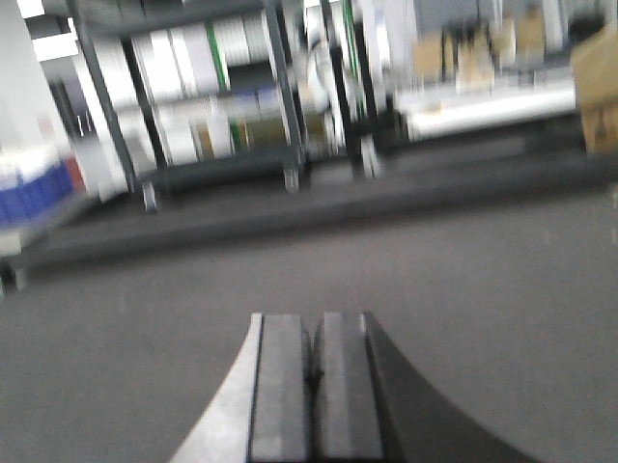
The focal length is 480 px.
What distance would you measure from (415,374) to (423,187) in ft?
3.330

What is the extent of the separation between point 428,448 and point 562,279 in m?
0.741

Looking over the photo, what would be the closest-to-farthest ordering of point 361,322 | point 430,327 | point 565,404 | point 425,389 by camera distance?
point 425,389
point 361,322
point 565,404
point 430,327

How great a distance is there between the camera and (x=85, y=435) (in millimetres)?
561

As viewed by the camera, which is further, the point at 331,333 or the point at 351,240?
the point at 351,240

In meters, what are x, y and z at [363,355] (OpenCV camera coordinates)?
(0.011, 0.028, 0.095)

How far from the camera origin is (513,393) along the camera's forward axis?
0.515m

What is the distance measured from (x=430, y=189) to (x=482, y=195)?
0.372ft

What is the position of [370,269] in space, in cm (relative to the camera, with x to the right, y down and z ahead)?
(11.5, 10.0, 88.5)

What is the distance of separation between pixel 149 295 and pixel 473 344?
0.626 metres

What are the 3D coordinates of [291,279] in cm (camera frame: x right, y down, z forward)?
(-3.2, 11.9, 89.0)

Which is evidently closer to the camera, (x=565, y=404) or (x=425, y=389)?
(x=425, y=389)

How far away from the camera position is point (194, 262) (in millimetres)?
1057

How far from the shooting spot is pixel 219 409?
0.270ft

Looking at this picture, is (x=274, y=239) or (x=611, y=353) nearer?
(x=611, y=353)

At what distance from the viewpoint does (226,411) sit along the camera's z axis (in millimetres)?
82

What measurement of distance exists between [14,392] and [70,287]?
419mm

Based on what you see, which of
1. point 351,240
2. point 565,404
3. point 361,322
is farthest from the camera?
point 351,240

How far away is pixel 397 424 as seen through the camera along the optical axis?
7.3cm

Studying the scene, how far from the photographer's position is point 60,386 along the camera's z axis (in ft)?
2.206

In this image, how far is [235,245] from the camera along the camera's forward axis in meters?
1.095

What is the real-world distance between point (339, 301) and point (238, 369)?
697 mm

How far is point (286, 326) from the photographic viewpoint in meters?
0.102
